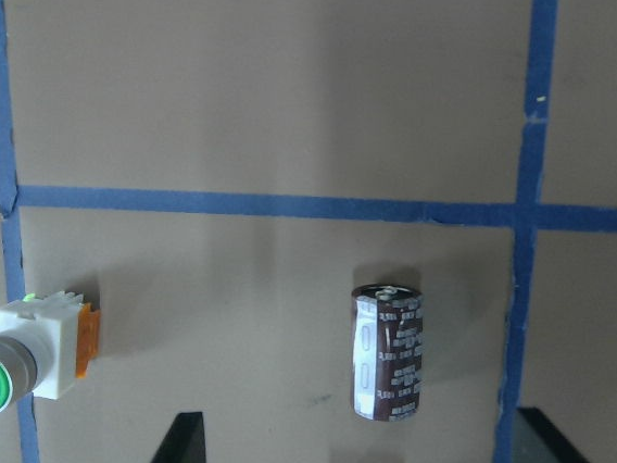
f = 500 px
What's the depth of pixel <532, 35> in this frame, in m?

0.201 m

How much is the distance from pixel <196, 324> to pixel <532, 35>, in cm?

19.2 cm

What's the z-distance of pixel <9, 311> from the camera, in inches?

8.4 in

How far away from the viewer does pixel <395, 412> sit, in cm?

20.2 cm

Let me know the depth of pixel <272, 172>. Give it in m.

0.223 m

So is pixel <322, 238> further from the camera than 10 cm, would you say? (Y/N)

Y

